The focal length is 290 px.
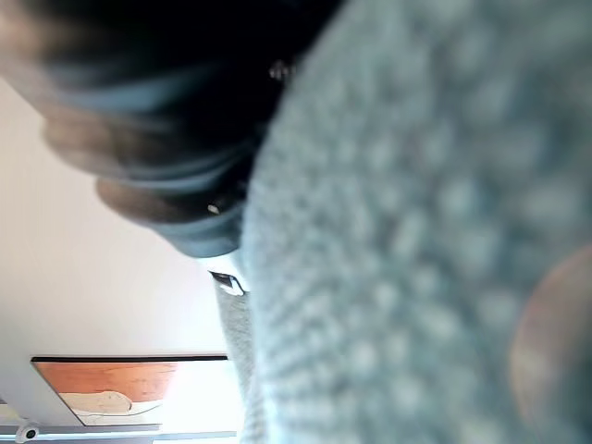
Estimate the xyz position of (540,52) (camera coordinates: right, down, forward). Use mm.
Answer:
(30, -21, 33)

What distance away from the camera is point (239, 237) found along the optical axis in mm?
79

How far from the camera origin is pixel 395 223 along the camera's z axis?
45 millimetres

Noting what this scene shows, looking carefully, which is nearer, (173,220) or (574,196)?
(574,196)

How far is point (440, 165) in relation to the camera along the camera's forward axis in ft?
0.133

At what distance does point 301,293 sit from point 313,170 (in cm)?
2.5

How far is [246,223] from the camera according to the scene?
74 millimetres

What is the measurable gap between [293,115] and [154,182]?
0.115 ft

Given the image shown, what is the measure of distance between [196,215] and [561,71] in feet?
0.226

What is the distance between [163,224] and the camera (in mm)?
75

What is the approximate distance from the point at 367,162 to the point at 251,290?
4.2cm

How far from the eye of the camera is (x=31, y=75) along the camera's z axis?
0.053 meters

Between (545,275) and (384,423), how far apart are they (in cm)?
3.0

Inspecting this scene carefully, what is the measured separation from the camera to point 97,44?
0.047 metres

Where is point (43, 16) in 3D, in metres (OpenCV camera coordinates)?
(-0.040, -0.037, 0.048)

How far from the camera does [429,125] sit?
0.041 m

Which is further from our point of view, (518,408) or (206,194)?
(206,194)

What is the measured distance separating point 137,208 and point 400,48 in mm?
66

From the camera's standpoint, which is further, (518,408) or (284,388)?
(284,388)

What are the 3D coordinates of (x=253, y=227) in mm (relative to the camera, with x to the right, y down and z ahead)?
(-7, -2, 72)

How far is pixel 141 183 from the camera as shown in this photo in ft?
0.222
